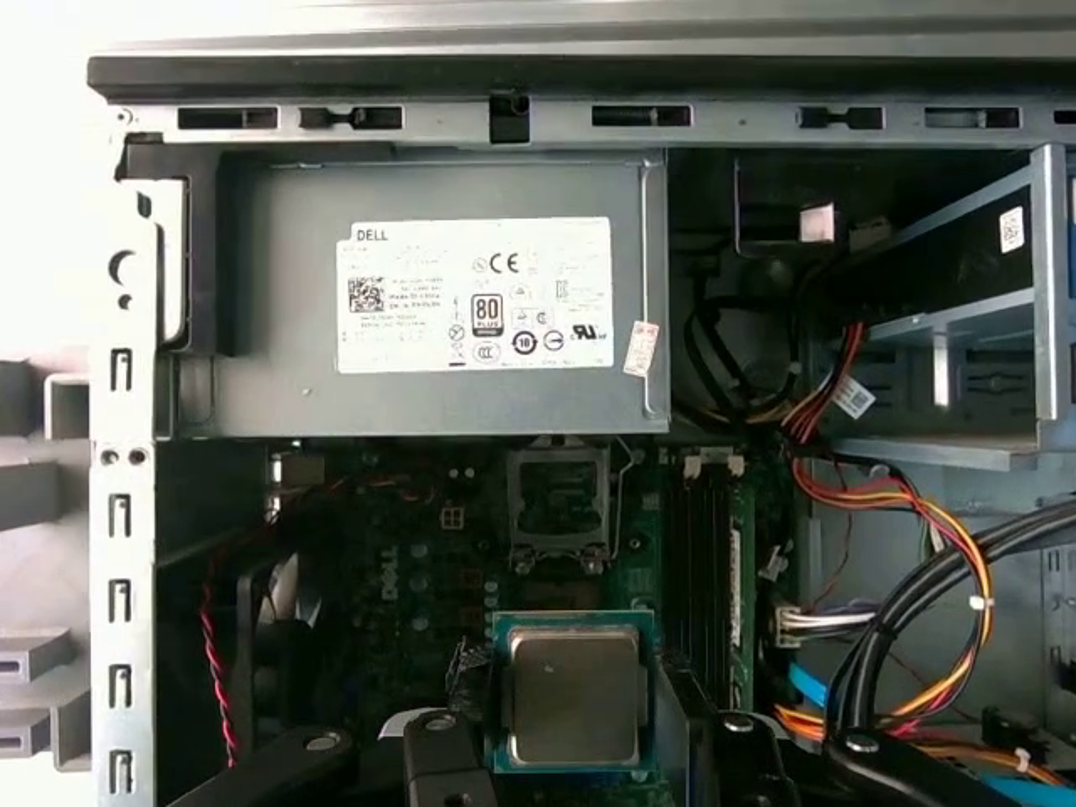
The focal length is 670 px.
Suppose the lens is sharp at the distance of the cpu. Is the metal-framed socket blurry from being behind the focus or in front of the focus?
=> behind the focus
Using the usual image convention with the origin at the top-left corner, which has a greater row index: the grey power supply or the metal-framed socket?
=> the metal-framed socket
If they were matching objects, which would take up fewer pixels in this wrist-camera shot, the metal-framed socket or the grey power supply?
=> the metal-framed socket
